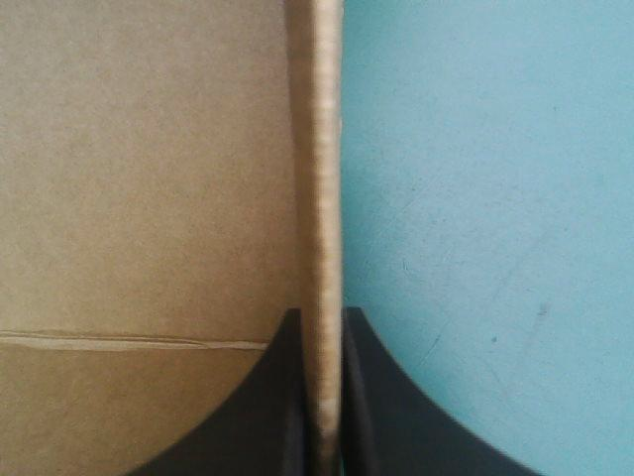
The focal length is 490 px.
more remote of the point at (275,402) and the point at (577,279): The point at (577,279).
distance from camera to the point at (366,115): 36.7 centimeters.
the point at (455,454) vs the point at (614,293) closest: The point at (455,454).
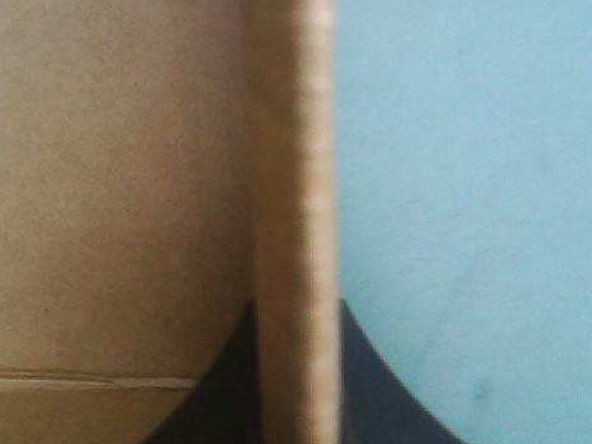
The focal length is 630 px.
more remote of the point at (66,211) and the point at (358,272): The point at (358,272).
distance from camera to the point at (49,231): 18.6 centimeters.
the point at (411,399) vs the point at (430,290) closest: The point at (411,399).
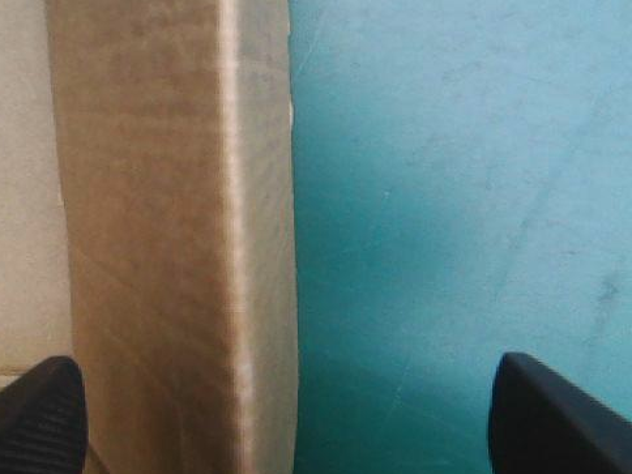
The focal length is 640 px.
distance from camera to the point at (307,79): 18.8 centimeters.
